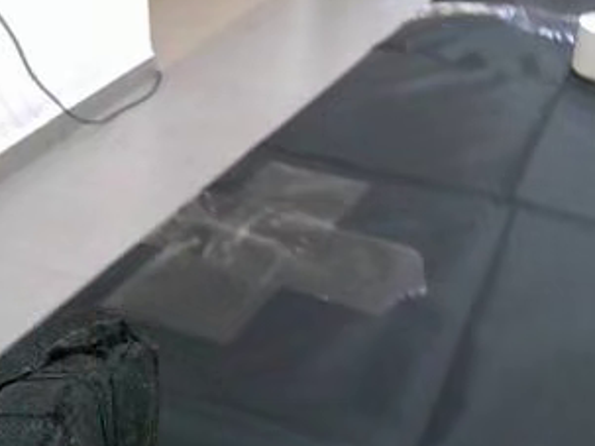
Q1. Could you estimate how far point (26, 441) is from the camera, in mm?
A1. Its depth is about 74 mm.

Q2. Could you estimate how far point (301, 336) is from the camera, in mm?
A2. Its depth is about 294 mm.

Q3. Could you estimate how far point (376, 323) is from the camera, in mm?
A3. Its depth is about 303 mm.

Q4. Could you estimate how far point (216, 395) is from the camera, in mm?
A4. Its depth is about 264 mm.

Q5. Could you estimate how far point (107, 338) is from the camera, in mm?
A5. Its depth is about 97 mm.

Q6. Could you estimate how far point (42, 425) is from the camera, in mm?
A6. Its depth is about 76 mm.

